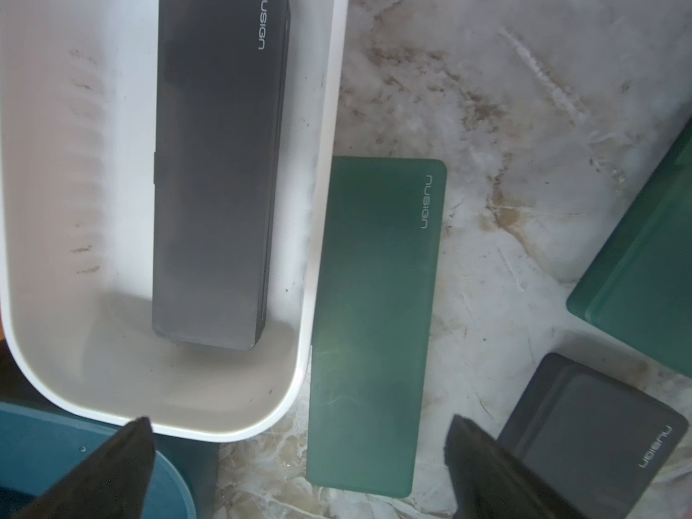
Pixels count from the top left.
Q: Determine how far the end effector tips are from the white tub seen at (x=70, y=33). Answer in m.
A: 0.228 metres away.
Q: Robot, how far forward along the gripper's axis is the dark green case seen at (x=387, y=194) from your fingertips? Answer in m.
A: Approx. 0.107 metres.
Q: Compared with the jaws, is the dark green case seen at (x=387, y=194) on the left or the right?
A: Going by the photo, right.
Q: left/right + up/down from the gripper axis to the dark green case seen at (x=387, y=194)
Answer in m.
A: You'd move 0.046 metres to the right and 0.040 metres up.
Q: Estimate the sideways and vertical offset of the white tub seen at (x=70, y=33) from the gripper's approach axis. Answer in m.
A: The alignment correction needed for the white tub seen at (x=70, y=33) in the end effector's frame is 0.132 metres to the left and 0.115 metres up.
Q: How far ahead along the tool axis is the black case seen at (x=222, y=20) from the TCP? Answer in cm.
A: Looks like 13.7 centimetres.
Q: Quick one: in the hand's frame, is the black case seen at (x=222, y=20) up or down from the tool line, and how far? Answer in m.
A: In the gripper's frame, the vertical correction needed to align with the black case seen at (x=222, y=20) is 0.119 metres up.
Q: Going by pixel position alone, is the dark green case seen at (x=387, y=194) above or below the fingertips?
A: In the picture, the dark green case seen at (x=387, y=194) is above the fingertips.
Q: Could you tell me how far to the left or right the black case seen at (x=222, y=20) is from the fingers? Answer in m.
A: My estimate is 0.044 metres to the left.
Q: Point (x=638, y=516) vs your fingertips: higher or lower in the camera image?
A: Point (x=638, y=516) is lower in the camera image.
